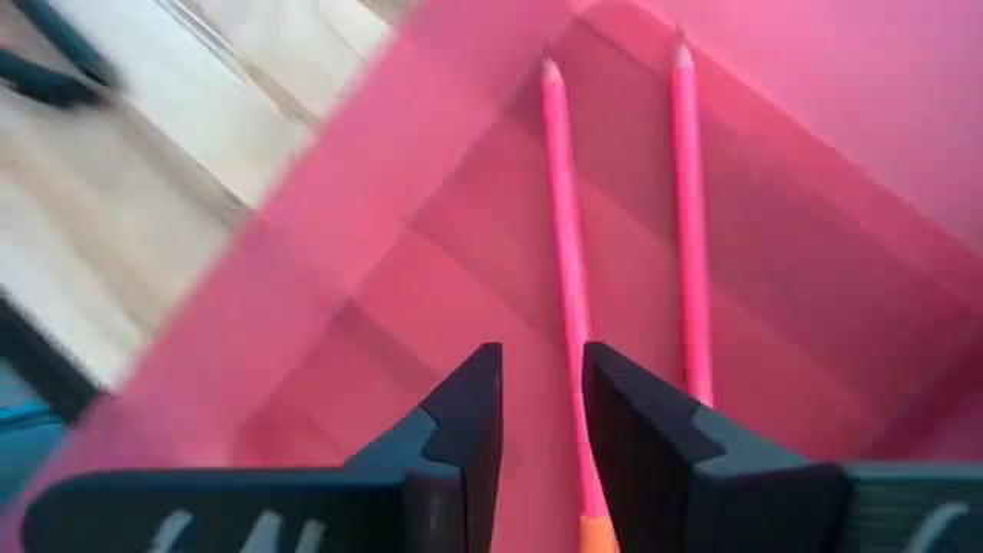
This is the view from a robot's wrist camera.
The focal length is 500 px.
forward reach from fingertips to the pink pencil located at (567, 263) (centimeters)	7
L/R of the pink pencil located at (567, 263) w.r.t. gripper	right
